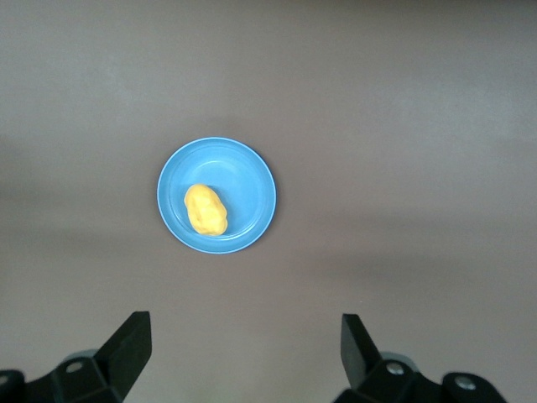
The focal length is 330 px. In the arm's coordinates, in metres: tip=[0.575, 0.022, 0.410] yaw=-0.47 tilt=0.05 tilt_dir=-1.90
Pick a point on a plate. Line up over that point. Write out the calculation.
Plate: pixel (252, 172)
Where the gripper would land: (260, 199)
Offset right in the image ≈ -0.011 m
Offset up in the image ≈ 0.045 m
Image right, in the arm's axes = (cos(yaw), sin(yaw)) = (cos(-0.47), sin(-0.47)) = (0.892, -0.453)
Image up, in the arm's axes = (-sin(yaw), cos(yaw)) = (0.453, 0.892)
Move = offset right · image right + offset up · image up = -0.011 · (0.892, -0.453) + 0.045 · (0.453, 0.892) = (0.011, 0.045) m
New position = tip + move = (0.575, 0.022) + (0.011, 0.045) = (0.586, 0.067) m
Length of the move = √(0.011² + 0.045²) = 0.046 m
Lined up already (within 0.02 m)? 0.046 ≥ 0.02, so no
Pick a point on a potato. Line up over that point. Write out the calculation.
Potato: pixel (205, 209)
Where the gripper would land: (260, 199)
Offset right in the image ≈ -0.086 m
Offset up in the image ≈ -0.009 m
Image right, in the arm's axes = (cos(yaw), sin(yaw)) = (cos(-0.47), sin(-0.47)) = (0.892, -0.453)
Image up, in the arm's axes = (-sin(yaw), cos(yaw)) = (0.453, 0.892)
Move = offset right · image right + offset up · image up = -0.086 · (0.892, -0.453) + (-0.009) · (0.453, 0.892) = (-0.081, 0.031) m
New position = tip + move = (0.575, 0.022) + (-0.081, 0.031) = (0.494, 0.053) m
Length of the move = √((-0.081)² + 0.031²) = 0.087 m
Lined up already (within 0.02 m)? 0.087 ≥ 0.02, so no
